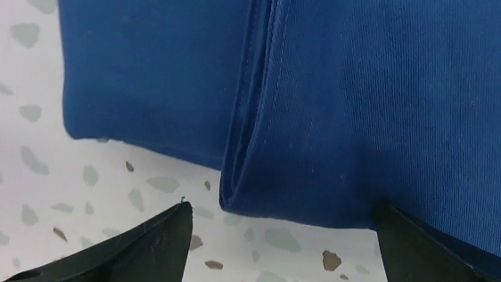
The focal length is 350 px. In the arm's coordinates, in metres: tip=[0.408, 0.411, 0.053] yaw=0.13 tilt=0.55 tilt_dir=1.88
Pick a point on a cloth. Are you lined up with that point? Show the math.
Cloth: at (348, 79)
Going straight down, the gripper lands at: (283, 211)
Offset right in the picture ≈ 0.024 m
Offset up in the picture ≈ 0.054 m
Picture right, in the arm's axes = (cos(yaw), sin(yaw)) = (cos(0.13), sin(0.13)) = (0.992, 0.130)
Picture up, in the arm's axes = (-sin(yaw), cos(yaw)) = (-0.130, 0.992)
Move = offset right × picture right + offset up × picture up = 0.024 × (0.992, 0.130) + 0.054 × (-0.130, 0.992) = (0.017, 0.057) m
Target = tip + move = (0.408, 0.411) + (0.017, 0.057) = (0.425, 0.468) m
Distance to move = √(0.017² + 0.057²) = 0.059 m
Lined up (within 0.02 m)? 0.059 ≥ 0.02, so no
